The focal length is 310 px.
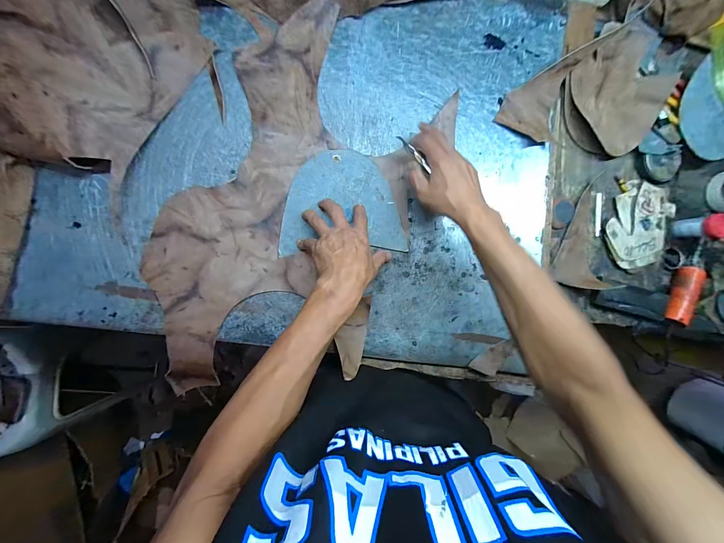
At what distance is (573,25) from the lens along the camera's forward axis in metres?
0.56

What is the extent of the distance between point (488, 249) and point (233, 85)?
16.85 inches

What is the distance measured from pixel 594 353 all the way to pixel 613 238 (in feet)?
1.22

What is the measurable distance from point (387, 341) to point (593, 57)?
62.3 centimetres

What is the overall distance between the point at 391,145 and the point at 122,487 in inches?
53.46

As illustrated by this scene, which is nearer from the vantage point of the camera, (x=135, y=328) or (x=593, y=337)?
(x=593, y=337)

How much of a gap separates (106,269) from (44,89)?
0.741 ft

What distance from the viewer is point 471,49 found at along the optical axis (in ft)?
1.72

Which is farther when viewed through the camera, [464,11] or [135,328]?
[464,11]

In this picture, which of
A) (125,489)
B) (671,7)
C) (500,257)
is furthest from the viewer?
(125,489)

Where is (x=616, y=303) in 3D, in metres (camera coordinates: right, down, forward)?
(0.460, 0.058, 0.561)

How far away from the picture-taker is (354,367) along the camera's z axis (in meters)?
0.44

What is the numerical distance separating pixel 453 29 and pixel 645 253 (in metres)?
0.53

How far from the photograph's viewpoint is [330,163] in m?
0.48

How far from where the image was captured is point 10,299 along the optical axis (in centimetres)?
40.3

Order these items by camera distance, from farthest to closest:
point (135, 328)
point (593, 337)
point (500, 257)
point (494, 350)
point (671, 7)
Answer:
point (671, 7) → point (494, 350) → point (135, 328) → point (500, 257) → point (593, 337)

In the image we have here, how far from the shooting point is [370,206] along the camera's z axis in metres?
0.48

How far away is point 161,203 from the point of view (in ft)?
1.45

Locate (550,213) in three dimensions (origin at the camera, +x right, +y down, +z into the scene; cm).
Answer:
(32.3, -10.0, 53.4)

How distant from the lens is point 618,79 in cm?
56.8

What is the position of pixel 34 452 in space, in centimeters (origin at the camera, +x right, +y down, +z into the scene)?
(-103.6, 57.1, 98.4)

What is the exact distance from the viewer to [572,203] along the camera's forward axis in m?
0.56
